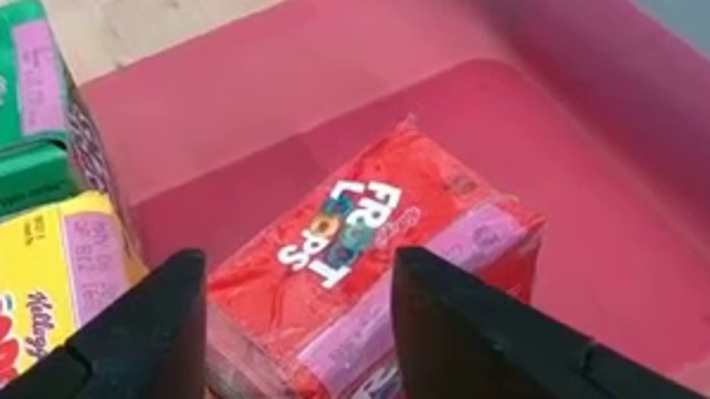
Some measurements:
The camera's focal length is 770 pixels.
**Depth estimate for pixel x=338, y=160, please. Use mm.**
It's 331 millimeters away.

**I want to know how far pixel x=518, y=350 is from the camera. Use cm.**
About 7.8 centimeters.

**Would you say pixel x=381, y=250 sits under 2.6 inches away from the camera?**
nope

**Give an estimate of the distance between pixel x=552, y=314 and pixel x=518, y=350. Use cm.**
The distance is about 21.7 centimeters.

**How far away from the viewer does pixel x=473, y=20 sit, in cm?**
Looks like 35.0 centimeters.

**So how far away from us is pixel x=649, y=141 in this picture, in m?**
Somewhere near 0.311 meters.

